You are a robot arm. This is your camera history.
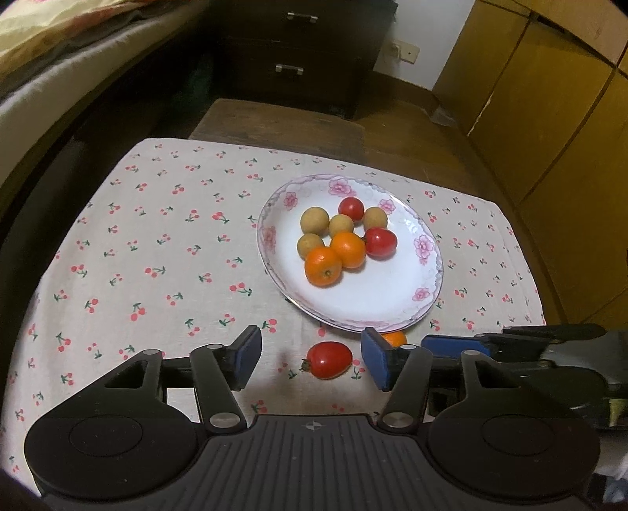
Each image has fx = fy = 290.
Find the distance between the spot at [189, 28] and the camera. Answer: 0.512 meters
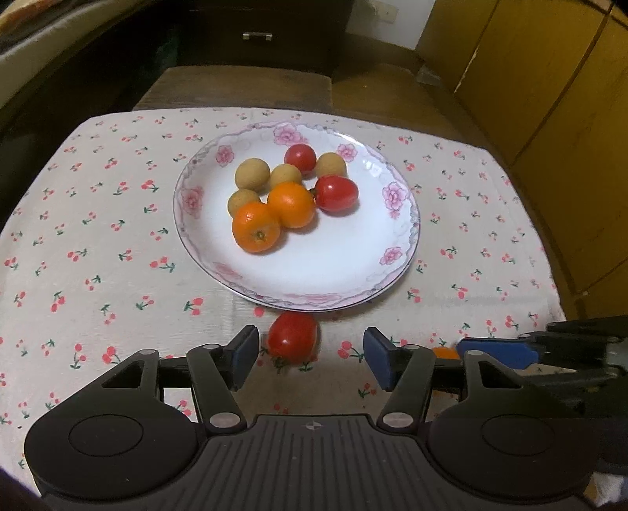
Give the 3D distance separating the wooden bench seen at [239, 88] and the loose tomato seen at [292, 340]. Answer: 0.357 meters
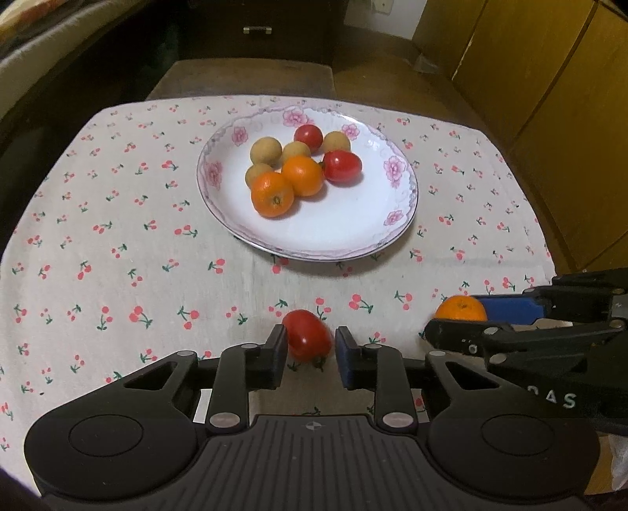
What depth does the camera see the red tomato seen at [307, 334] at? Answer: 0.154 meters
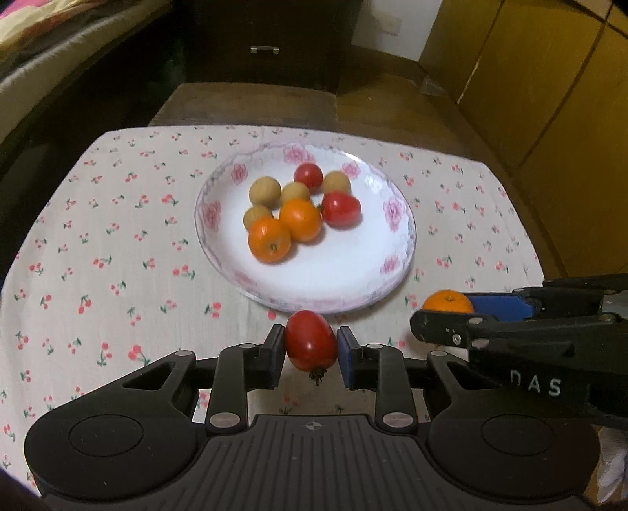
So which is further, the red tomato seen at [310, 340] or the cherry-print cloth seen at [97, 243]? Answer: The cherry-print cloth
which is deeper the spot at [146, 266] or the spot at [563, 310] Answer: The spot at [146, 266]
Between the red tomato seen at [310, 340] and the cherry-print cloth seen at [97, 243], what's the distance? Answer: 0.218 meters
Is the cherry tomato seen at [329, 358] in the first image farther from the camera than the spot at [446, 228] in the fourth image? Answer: Nope
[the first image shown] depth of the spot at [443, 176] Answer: 0.968 meters
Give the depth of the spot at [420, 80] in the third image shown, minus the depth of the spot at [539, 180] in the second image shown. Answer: 0.466 meters
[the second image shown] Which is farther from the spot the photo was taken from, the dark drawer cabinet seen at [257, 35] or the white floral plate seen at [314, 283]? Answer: The dark drawer cabinet
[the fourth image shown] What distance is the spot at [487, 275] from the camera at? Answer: 0.274 meters
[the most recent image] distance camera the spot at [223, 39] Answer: 0.700 meters
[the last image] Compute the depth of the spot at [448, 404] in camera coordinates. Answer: 0.065 meters
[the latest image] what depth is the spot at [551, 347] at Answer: 0.068 meters
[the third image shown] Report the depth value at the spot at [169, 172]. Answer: 0.247 meters
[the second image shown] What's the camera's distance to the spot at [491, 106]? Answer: 0.717 meters
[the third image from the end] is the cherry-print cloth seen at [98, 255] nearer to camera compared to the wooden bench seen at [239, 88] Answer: Yep
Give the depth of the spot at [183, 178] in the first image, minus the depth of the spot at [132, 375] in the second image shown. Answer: 0.234 meters
